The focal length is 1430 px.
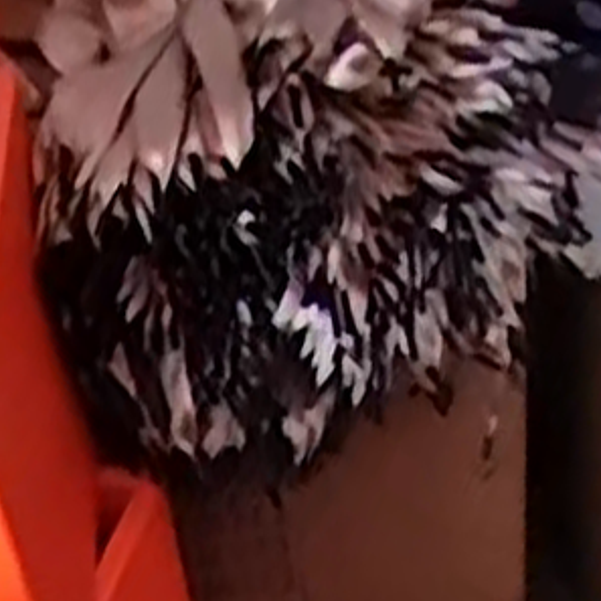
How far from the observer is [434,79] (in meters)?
0.601

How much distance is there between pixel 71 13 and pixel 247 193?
0.169 meters

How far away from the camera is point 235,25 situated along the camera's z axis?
0.595m

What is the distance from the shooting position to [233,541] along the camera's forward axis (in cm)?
76.7

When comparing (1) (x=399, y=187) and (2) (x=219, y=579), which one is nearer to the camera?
(1) (x=399, y=187)

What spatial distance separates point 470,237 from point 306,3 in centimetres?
11.7

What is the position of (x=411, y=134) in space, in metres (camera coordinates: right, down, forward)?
(0.045, -0.066, 0.580)

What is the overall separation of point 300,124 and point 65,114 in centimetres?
10.0

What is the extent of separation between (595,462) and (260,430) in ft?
0.779

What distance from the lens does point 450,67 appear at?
605 millimetres

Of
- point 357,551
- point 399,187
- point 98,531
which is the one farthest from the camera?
point 357,551

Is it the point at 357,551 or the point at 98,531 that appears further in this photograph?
the point at 357,551

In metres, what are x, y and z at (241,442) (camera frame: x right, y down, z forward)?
(-0.027, 0.065, 0.660)

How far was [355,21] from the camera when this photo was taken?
602 mm

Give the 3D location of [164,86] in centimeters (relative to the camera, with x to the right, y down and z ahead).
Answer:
(-5.3, -8.4, 58.0)

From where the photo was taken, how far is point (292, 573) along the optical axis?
0.794 m

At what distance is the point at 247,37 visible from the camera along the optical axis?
0.588 meters

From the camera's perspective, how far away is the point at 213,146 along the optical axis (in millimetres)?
565

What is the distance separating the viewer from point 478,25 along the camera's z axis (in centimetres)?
60.7

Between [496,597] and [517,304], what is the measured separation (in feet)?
0.861

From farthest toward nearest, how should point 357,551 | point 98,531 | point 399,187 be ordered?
point 357,551 → point 98,531 → point 399,187

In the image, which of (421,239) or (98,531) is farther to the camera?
(98,531)

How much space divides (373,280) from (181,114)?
0.098m
